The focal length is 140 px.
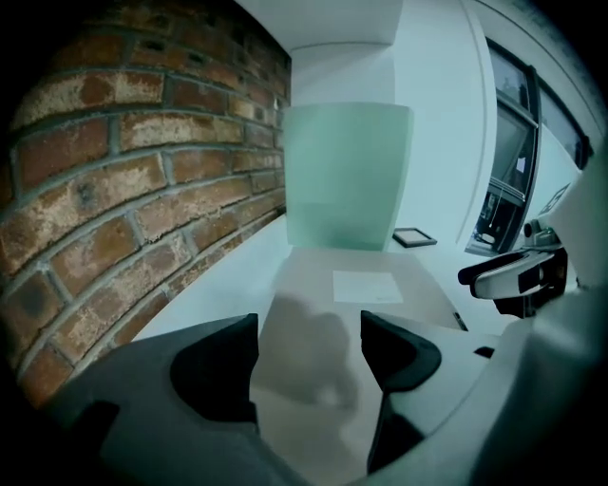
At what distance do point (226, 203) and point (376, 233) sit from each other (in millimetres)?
313

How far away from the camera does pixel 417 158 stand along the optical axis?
1.791ft

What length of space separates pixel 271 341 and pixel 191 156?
0.268 m

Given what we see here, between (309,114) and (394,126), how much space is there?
15.7 centimetres

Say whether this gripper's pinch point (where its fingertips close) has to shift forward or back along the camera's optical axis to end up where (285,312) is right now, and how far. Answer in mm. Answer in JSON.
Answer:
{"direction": "forward", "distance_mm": 37}

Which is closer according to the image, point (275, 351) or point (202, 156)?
point (275, 351)

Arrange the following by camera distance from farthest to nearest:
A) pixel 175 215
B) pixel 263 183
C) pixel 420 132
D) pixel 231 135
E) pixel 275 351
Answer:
pixel 420 132
pixel 263 183
pixel 231 135
pixel 175 215
pixel 275 351

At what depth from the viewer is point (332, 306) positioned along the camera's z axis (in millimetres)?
153

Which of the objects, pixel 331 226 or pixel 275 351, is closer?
pixel 275 351

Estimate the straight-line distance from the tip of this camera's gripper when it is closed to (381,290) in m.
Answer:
0.104

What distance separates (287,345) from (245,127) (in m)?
0.384

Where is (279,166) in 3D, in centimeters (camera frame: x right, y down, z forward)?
(-9.0, -24.1, 41.1)

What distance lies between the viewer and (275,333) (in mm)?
127

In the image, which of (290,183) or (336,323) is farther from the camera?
(290,183)

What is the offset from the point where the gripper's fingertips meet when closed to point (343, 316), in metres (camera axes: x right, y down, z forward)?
(0.029, 0.024, 0.031)

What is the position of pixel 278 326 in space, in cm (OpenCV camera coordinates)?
(-3.1, 8.4, 13.4)

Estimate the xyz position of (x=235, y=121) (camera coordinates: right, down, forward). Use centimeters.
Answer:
(-14.4, -24.2, 21.2)

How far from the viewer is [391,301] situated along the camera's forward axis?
15.4cm

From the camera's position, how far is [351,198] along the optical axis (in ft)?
0.902

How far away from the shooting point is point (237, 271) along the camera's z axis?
21.6 cm

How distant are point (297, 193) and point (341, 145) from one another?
5.19 inches

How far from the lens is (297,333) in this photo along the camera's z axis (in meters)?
0.127

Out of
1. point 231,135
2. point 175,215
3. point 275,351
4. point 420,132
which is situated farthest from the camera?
point 420,132

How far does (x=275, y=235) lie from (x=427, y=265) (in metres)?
0.386

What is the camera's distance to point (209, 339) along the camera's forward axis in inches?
1.92

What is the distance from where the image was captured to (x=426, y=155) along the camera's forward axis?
51.8cm

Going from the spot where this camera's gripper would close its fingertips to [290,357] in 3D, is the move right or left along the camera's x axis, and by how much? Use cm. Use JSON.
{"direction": "left", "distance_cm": 2.4}
